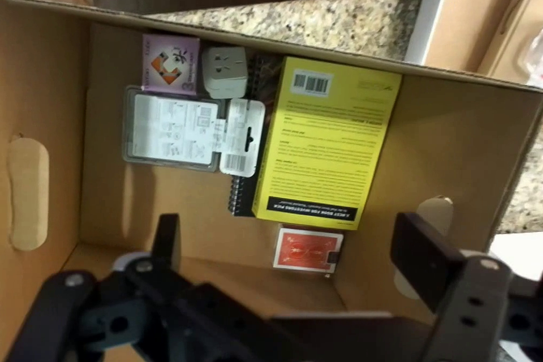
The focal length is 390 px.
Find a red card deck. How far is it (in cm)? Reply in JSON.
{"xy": [308, 251], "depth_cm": 57.5}
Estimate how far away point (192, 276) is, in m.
0.544
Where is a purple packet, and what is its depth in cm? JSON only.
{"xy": [170, 65], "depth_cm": 44.3}
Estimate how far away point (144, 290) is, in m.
0.106
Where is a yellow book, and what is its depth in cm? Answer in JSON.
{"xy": [326, 143], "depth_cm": 49.5}
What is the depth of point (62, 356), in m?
0.082
